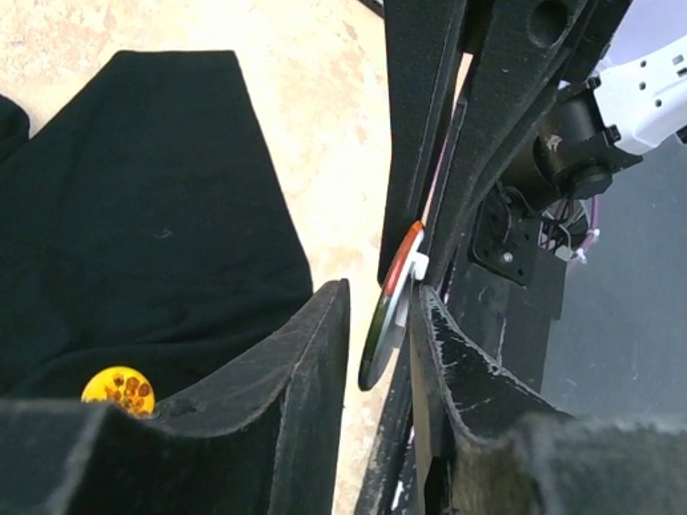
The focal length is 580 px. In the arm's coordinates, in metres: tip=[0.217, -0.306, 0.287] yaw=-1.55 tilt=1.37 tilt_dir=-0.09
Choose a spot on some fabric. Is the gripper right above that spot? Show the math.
Fabric: pixel (73, 252)
Spot straight below the gripper: (379, 292)
Offset right in the picture ≈ -0.091 m
Offset up in the picture ≈ 0.092 m
Picture right, in the arm's axes = (cos(yaw), sin(yaw)) = (cos(-1.55), sin(-1.55)) = (0.021, -1.000)
Picture up, in the arm's axes = (-sin(yaw), cos(yaw)) = (1.000, 0.021)
Move = offset right × picture right + offset up × picture up = -0.091 × (0.021, -1.000) + 0.092 × (1.000, 0.021) = (0.090, 0.093) m
Target = tip + move = (0.217, -0.306) + (0.090, 0.093) = (0.307, -0.213) m
Length of the move = √(0.090² + 0.093²) = 0.129 m
Lined up (within 0.02 m)? 0.129 ≥ 0.02, so no
